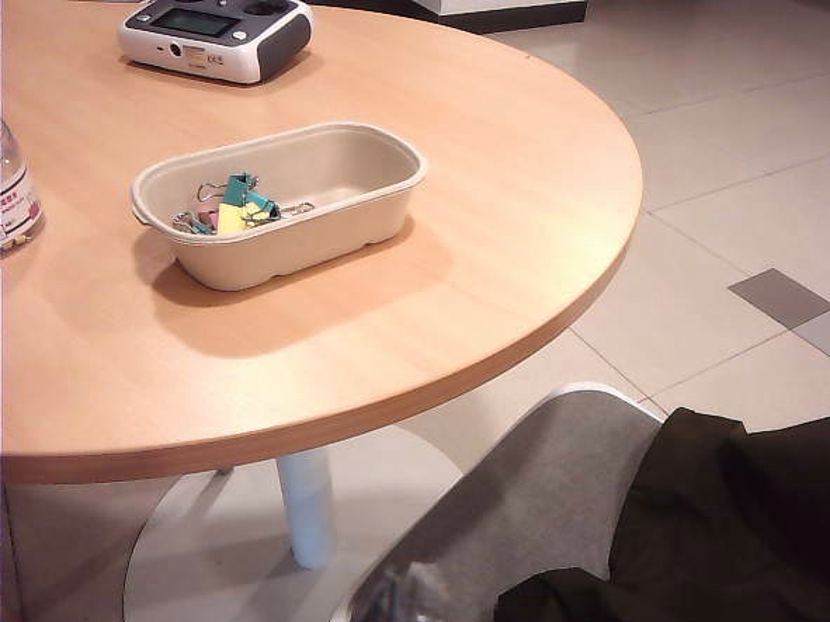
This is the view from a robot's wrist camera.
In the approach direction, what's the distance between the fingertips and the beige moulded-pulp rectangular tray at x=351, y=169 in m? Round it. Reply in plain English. About 0.43m along the axis.
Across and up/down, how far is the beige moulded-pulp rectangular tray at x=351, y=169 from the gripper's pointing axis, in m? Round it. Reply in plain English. The gripper should go 0.08m left and 0.07m down.
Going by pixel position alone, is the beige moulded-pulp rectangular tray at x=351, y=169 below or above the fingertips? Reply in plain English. In the picture, the beige moulded-pulp rectangular tray at x=351, y=169 is above the fingertips.
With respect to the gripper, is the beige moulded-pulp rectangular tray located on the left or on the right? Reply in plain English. Going by the photo, left.
